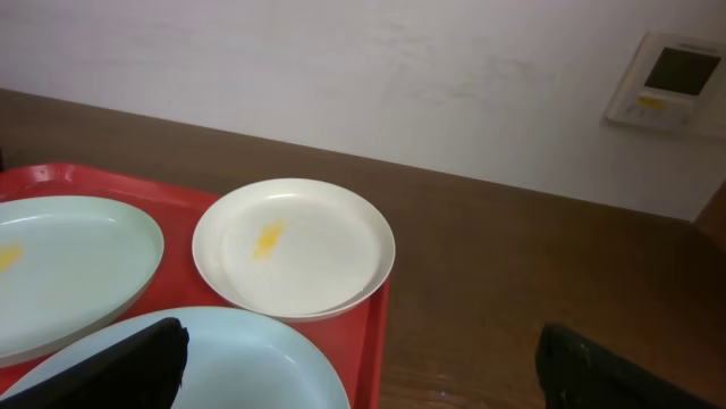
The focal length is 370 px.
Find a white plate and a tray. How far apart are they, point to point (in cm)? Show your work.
White plate: pixel (293, 248), depth: about 36.3 cm
Tray: pixel (346, 335), depth: about 29.5 cm
Difference in the image plane: about 8.3 cm
Depth difference = 36.3 - 29.5 = 6.8 cm
Distance = sqrt(difference in the image plane^2 + depth difference^2) = sqrt(8.3^2 + 6.8^2) = 10.7 cm
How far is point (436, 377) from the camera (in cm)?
27.8
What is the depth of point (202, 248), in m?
0.328
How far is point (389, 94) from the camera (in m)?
0.571
